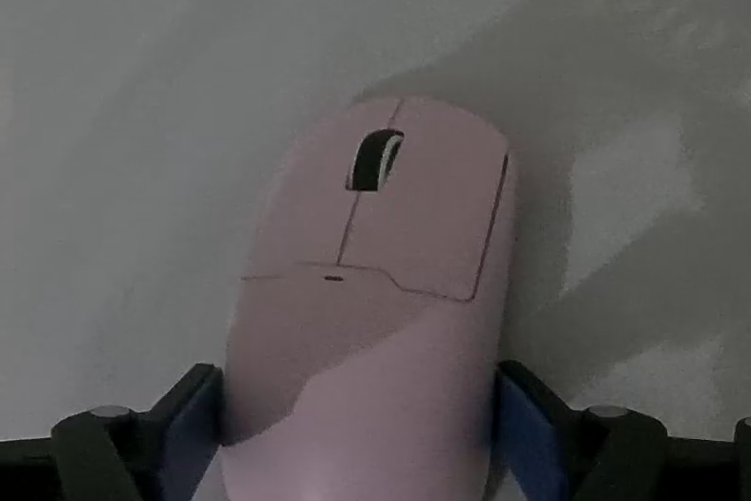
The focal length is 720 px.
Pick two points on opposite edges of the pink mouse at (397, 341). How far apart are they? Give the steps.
Physical span ≈ 4.7 cm
Endpoints: (230, 324), (498, 352)
Apparent span = √((498 - 230)² + (352 - 324)²) = 269 px
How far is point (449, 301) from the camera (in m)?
0.117
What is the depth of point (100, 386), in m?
0.164
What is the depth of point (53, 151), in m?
0.201
